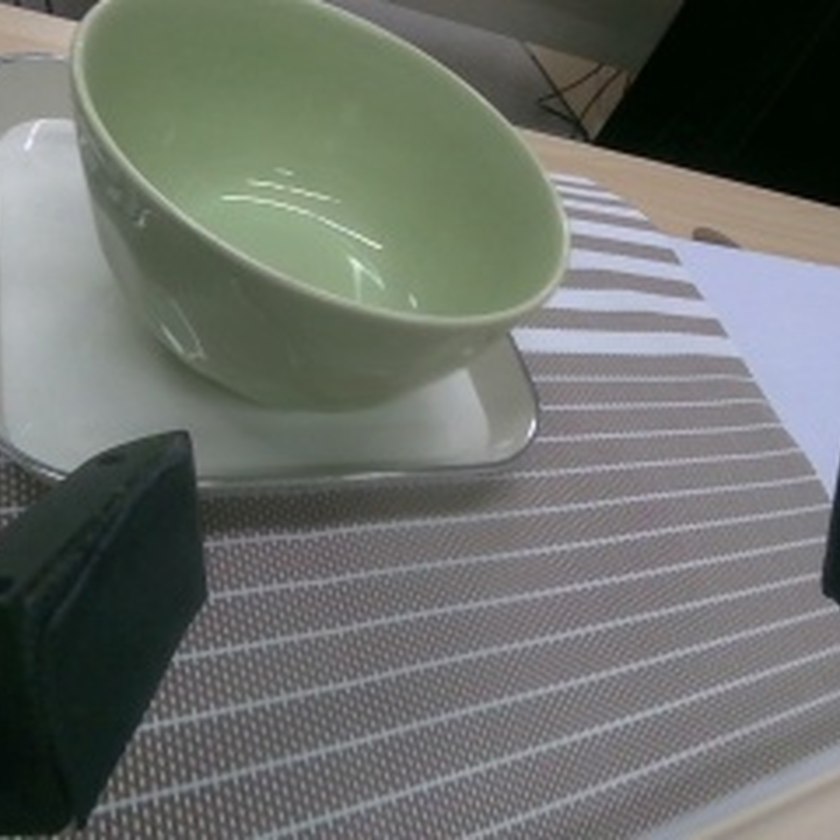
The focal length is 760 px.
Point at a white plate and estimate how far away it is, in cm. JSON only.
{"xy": [78, 386], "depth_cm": 18.4}
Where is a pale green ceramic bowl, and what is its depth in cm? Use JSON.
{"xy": [330, 218], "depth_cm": 24.0}
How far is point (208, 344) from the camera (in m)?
0.171
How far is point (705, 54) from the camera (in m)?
1.271
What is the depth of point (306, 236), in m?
0.238
